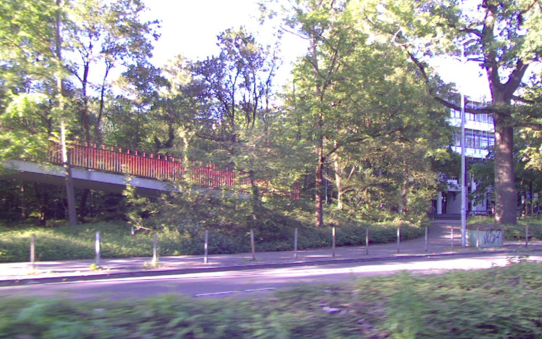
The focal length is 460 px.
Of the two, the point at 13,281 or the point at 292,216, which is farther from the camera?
the point at 292,216

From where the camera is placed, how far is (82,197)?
24222mm

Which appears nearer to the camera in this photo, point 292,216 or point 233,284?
point 233,284

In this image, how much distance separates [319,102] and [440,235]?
34.2ft

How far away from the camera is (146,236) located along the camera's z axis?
1527cm

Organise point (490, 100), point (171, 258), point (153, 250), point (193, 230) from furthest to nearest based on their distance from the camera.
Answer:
1. point (490, 100)
2. point (193, 230)
3. point (171, 258)
4. point (153, 250)

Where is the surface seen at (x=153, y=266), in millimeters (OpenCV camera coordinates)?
(-3020, 2388, 11409)

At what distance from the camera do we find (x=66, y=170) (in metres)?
18.5

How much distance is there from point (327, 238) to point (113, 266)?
10199mm

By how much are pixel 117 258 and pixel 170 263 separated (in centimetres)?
193

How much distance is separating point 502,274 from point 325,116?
50.3ft

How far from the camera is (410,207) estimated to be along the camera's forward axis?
1099 inches

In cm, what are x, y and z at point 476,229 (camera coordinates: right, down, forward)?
(882, 254, 2065)

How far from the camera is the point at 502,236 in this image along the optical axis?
23.8m

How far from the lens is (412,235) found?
23.8 m

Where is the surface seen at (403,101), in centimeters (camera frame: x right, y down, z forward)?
(535, -266, 1961)

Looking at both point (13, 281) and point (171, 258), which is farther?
point (171, 258)

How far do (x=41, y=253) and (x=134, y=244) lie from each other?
2881 mm

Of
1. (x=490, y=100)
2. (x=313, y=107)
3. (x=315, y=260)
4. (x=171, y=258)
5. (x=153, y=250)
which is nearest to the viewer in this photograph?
(x=153, y=250)

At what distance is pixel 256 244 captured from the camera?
16716 millimetres

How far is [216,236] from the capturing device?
15.9 meters

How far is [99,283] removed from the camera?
918 cm

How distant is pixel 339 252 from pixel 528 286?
1044 cm
